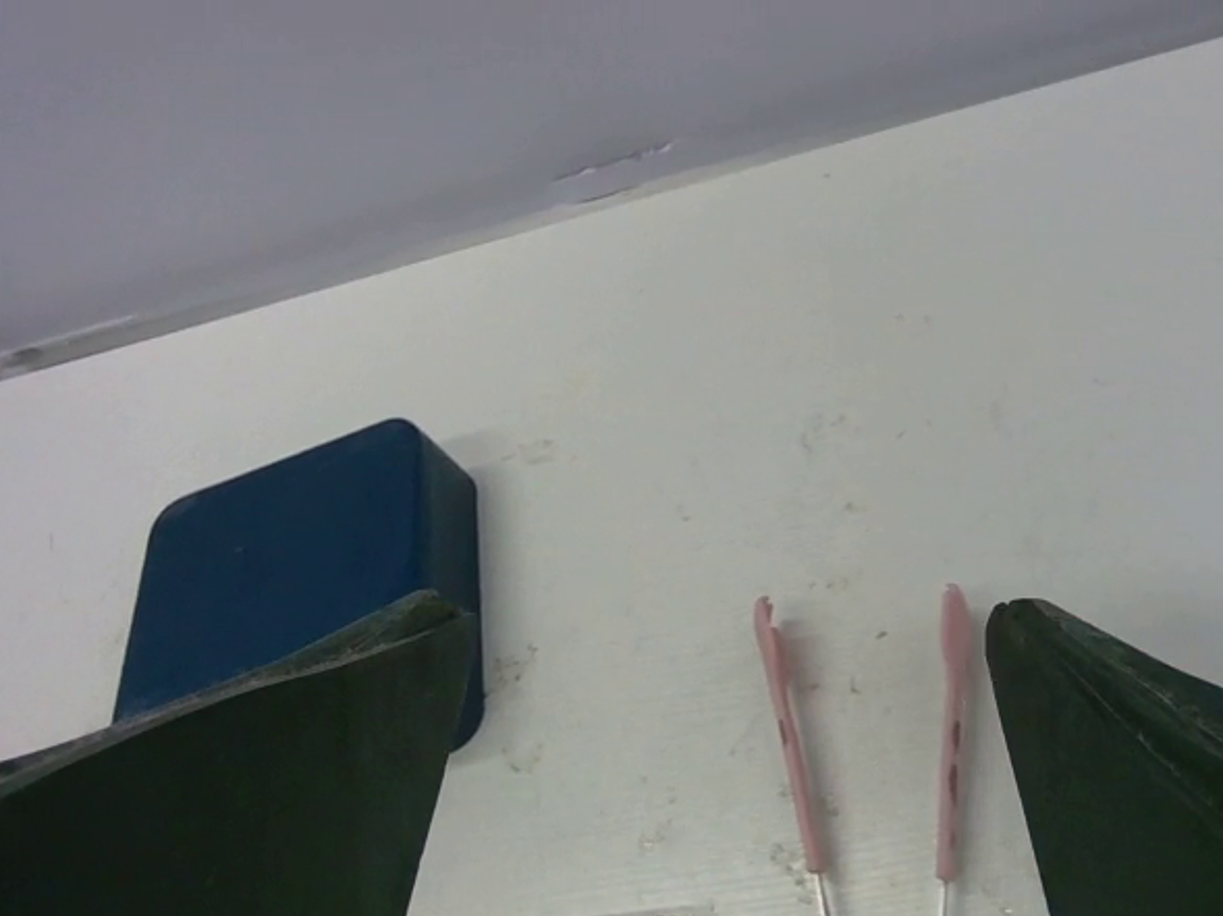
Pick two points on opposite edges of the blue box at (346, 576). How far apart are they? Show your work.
Real span: about 20.1 cm
Edge pixels: (145, 561), (479, 587)
Span in the image = sqrt((479 - 145)^2 + (587 - 561)^2) = 335 px
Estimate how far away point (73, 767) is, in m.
0.072
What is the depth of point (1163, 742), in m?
0.089
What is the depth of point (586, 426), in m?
0.559
